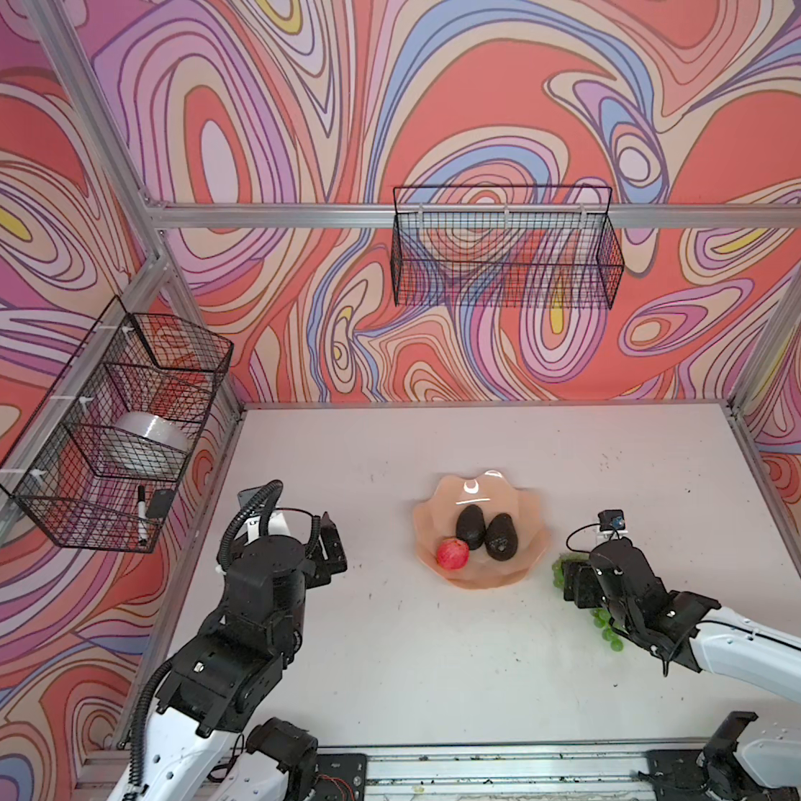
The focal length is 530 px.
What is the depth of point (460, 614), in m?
0.907
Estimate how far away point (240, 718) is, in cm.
47.8
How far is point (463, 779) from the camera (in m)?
0.762
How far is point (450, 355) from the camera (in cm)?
118.5
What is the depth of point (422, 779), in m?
0.763
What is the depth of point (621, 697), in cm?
83.9
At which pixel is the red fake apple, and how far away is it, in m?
(452, 553), 0.917 m
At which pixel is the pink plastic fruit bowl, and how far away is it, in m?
(485, 530), 0.975 m
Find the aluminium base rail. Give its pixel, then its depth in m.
(584, 789), 0.750 m
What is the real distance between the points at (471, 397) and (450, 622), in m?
0.570
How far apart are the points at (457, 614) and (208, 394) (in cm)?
53.7
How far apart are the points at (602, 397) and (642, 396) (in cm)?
9.7
